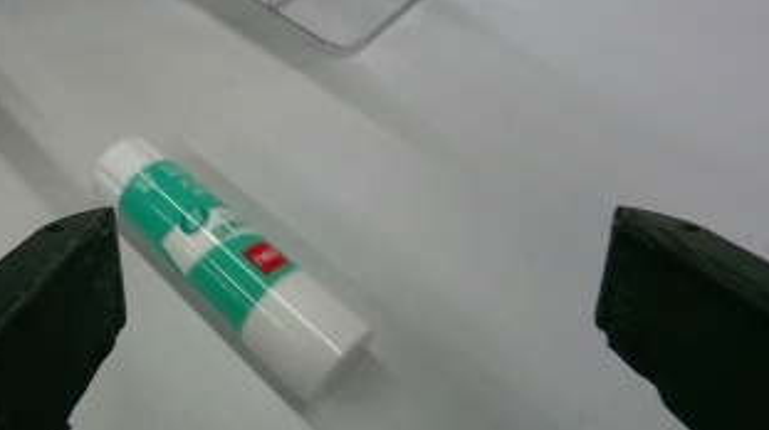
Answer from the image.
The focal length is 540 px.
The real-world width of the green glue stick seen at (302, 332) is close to 2.2 centimetres.
